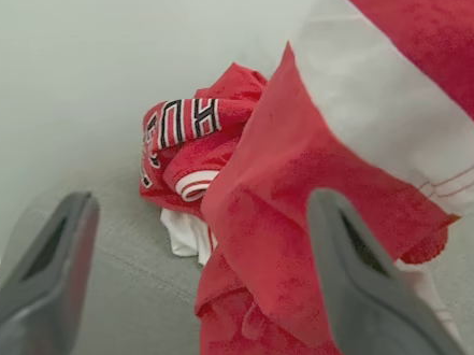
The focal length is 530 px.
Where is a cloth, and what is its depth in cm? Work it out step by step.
Position in the image: (192, 127)
Edge pixels: (154, 202), (214, 83)
Span in pixels = √((214 - 154)² + (202 - 83)²) = 133 px
True span ≈ 12.4 cm
Depth = focal length · true span / span in pixels = 530 · 12.4 / 133 = 49.4 cm
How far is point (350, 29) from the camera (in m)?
0.203
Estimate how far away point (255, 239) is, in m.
0.245
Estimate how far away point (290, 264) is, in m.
0.232
